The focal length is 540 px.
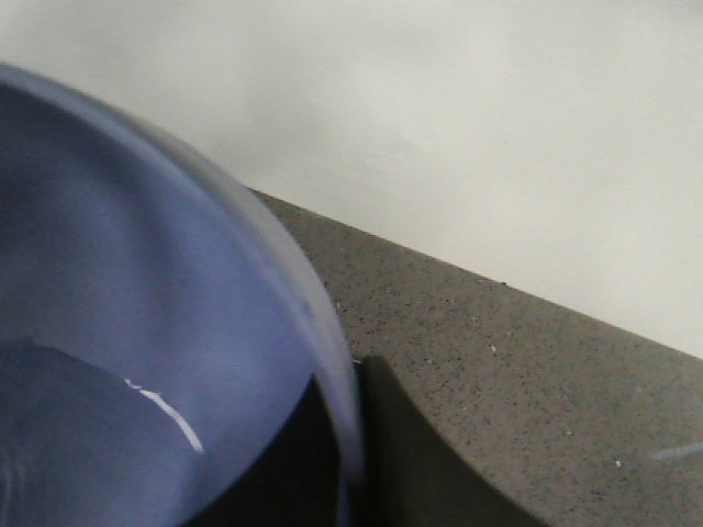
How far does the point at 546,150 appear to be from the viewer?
0.331m

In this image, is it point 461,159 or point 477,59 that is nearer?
point 477,59

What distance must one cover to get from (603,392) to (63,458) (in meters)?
0.395

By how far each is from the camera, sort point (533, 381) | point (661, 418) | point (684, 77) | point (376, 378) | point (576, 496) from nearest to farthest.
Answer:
1. point (376, 378)
2. point (684, 77)
3. point (576, 496)
4. point (533, 381)
5. point (661, 418)

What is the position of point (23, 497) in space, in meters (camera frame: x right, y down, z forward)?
(-0.086, 0.064, 0.140)

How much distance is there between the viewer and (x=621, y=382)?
0.437 m

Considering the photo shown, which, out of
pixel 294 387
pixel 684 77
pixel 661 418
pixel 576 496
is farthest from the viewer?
pixel 661 418

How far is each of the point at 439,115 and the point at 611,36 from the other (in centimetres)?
9.6

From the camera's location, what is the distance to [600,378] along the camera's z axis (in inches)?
16.96

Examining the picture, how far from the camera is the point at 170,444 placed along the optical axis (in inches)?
5.75

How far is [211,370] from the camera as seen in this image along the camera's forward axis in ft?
0.468

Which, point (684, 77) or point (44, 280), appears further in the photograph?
point (684, 77)

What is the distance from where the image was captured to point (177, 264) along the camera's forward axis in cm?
13.5

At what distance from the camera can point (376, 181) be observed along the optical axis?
375 mm

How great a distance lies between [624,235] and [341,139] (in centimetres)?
21.2

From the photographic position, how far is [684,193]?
1.133 feet

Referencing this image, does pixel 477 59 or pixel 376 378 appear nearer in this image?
pixel 376 378

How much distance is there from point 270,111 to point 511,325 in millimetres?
245

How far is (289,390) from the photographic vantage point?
12.9cm

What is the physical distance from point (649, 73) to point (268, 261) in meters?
0.258

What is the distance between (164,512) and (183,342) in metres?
0.046

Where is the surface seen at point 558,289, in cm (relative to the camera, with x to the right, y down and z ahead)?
(16.8, 3.1, 44.8)

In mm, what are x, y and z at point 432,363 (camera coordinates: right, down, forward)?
(54, 80, 383)
